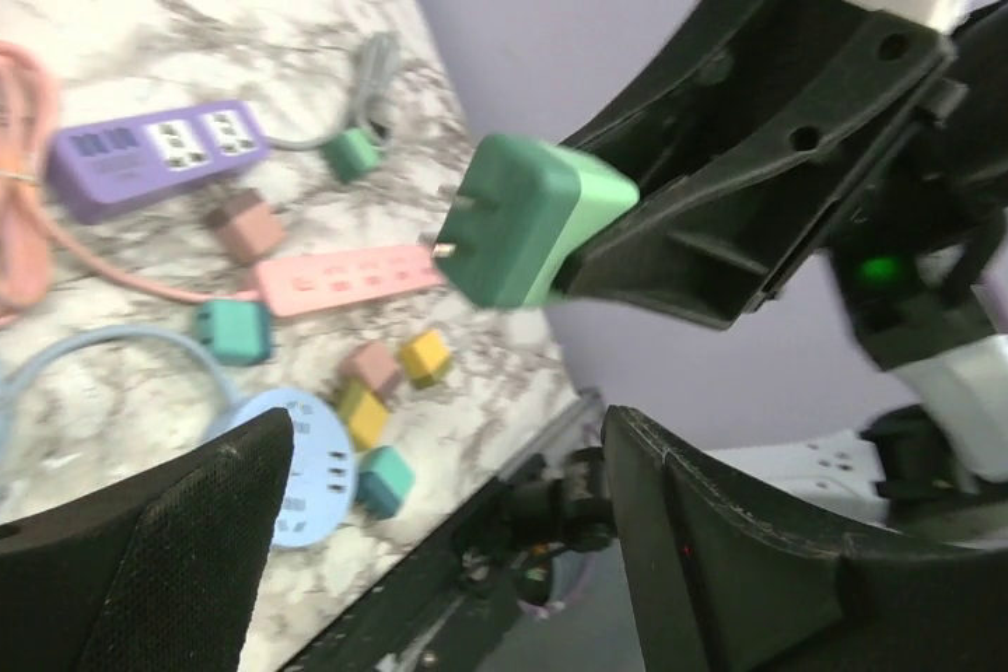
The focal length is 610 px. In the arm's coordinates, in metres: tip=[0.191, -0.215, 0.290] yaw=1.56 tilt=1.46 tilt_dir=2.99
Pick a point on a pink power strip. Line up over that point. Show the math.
Pink power strip: pixel (312, 283)
Spot straight below the gripper: (21, 556)
Error right in the picture ≈ 0.122 m
Error up in the picture ≈ 0.219 m
Picture right, in the arm's axes = (cos(yaw), sin(yaw)) = (cos(1.56), sin(1.56)) = (0.011, 1.000)
Picture up, in the arm's axes = (-sin(yaw), cos(yaw)) = (-1.000, 0.011)
Move = error right × picture right + error up × picture up = 0.122 × (0.011, 1.000) + 0.219 × (-1.000, 0.011) = (-0.218, 0.124) m
Target = tip + move = (0.191, -0.215) + (-0.218, 0.124) = (-0.027, -0.091) m
Length of the move = √((-0.218)² + 0.124²) = 0.251 m
Lined up before moving (within 0.02 m)? 0.251 ≥ 0.02, so no
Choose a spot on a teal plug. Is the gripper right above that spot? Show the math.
Teal plug: pixel (543, 195)
Spot straight below the gripper: (21, 556)
Error right in the picture ≈ -0.009 m (as if seen from straight overhead; perspective puts the point's pixel right of the landing spot)
Error up in the picture ≈ 0.044 m
Picture right, in the arm's axes = (cos(yaw), sin(yaw)) = (cos(1.56), sin(1.56)) = (0.011, 1.000)
Picture up, in the arm's axes = (-sin(yaw), cos(yaw)) = (-1.000, 0.011)
Move = error right × picture right + error up × picture up = -0.009 × (0.011, 1.000) + 0.044 × (-1.000, 0.011) = (-0.044, -0.009) m
Target = tip + move = (0.191, -0.215) + (-0.044, -0.009) = (0.147, -0.224) m
Length of the move = √((-0.044)² + (-0.009)²) = 0.045 m
Lined up (within 0.02 m)? 0.045 ≥ 0.02, so no
